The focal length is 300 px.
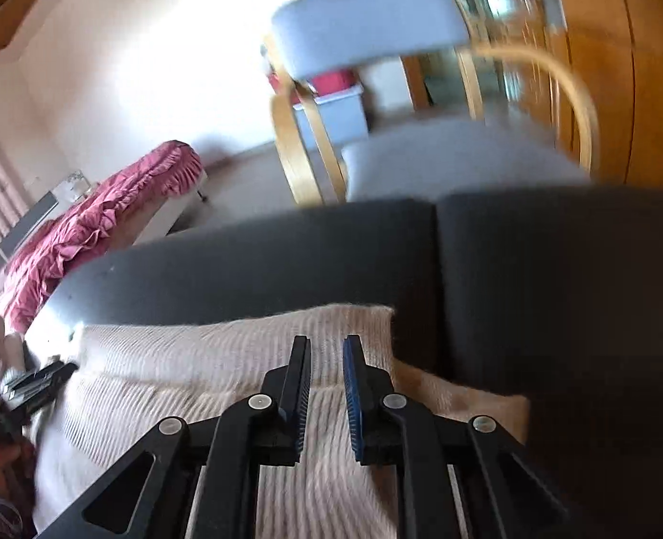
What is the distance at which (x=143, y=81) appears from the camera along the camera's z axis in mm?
1767

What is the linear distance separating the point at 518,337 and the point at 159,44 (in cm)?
281.6

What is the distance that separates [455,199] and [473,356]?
0.14m

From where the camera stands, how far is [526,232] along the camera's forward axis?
18.1 cm

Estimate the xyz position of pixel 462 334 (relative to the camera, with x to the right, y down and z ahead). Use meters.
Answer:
(0.071, 0.035, 0.147)

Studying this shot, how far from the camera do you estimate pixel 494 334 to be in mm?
141

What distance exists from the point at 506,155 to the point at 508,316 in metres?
0.36

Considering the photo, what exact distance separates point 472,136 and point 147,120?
8.519 ft

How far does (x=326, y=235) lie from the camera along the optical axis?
8.56 inches

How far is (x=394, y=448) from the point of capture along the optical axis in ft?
0.22

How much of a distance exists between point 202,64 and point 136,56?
2.237 feet

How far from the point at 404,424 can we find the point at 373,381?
2.4cm

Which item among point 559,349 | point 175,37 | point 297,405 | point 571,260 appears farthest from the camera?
point 175,37

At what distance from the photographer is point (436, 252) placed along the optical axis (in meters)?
0.19

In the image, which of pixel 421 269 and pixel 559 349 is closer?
pixel 559 349

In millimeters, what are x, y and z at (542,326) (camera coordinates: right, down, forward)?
(120, 32, 134)

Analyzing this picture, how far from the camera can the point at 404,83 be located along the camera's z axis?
1776 millimetres

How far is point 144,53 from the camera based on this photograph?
1.61m

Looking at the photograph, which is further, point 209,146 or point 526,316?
point 209,146

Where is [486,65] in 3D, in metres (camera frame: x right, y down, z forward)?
(1.394, -1.806, 1.900)

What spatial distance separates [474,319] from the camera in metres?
0.15

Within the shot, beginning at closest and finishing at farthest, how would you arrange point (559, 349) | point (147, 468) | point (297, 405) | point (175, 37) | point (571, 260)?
point (147, 468)
point (297, 405)
point (559, 349)
point (571, 260)
point (175, 37)

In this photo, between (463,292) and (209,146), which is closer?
(463,292)
